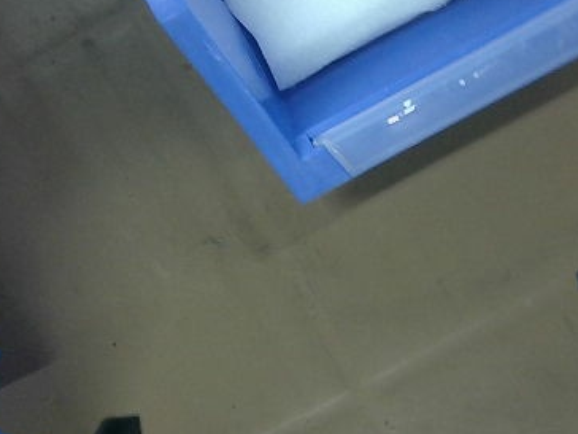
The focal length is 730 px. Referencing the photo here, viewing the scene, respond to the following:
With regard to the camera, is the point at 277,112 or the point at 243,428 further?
the point at 243,428

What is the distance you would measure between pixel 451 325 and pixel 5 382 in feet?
0.843

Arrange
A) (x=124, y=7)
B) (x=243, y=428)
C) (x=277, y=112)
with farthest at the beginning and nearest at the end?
(x=243, y=428) > (x=124, y=7) > (x=277, y=112)

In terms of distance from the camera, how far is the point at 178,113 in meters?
0.395

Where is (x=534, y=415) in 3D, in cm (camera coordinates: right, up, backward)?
(13.9, -11.2, -42.1)

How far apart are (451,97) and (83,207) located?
20.9cm

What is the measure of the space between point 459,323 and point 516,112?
121 mm

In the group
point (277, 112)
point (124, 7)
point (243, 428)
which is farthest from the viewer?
point (243, 428)

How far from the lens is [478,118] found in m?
0.386

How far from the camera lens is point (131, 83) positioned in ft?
1.289

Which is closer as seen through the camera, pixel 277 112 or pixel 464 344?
pixel 277 112

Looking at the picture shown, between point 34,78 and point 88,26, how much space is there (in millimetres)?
41

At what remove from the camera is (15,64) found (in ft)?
1.293

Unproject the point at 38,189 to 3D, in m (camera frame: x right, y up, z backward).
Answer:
(-0.138, 0.015, -0.409)

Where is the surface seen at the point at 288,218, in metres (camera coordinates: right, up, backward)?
(0.000, -0.001, -0.404)

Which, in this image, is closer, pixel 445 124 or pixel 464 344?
pixel 445 124

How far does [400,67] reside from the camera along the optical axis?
1.101 ft

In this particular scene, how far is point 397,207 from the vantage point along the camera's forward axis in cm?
39.9

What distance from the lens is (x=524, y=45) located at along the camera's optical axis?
0.320 metres

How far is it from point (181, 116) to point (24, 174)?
0.306ft

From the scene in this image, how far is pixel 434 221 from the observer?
1.312 feet

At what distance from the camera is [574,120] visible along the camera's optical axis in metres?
0.384

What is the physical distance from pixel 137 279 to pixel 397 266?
14.5cm
